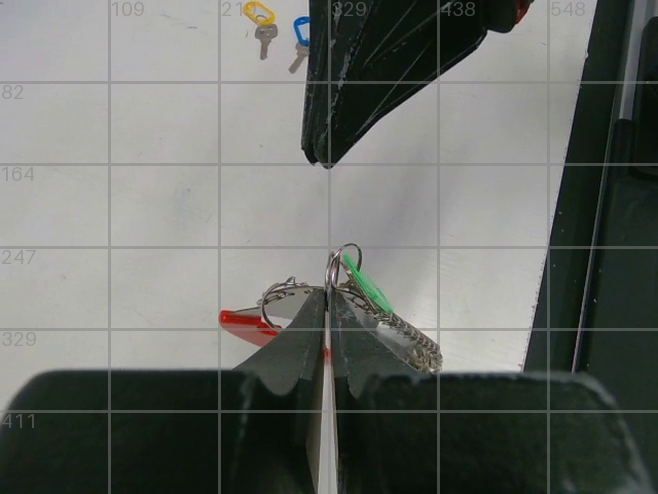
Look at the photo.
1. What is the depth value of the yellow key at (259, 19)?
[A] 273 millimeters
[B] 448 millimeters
[B]
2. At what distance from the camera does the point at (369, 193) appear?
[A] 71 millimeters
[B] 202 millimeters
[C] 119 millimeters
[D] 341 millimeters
[D]
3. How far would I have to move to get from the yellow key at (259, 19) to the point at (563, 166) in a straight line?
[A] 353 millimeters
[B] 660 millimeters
[A]
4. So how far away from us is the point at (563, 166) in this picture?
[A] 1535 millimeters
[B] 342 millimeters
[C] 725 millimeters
[B]
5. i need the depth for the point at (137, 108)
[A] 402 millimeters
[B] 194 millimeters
[A]
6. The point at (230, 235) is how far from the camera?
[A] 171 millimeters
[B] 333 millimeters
[B]
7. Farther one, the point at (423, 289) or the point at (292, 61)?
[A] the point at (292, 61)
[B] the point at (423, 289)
[A]
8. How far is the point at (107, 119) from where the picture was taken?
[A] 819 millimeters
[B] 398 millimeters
[B]
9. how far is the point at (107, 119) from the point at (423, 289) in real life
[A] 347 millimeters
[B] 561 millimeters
[A]
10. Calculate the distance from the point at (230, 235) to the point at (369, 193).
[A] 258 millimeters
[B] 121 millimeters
[B]
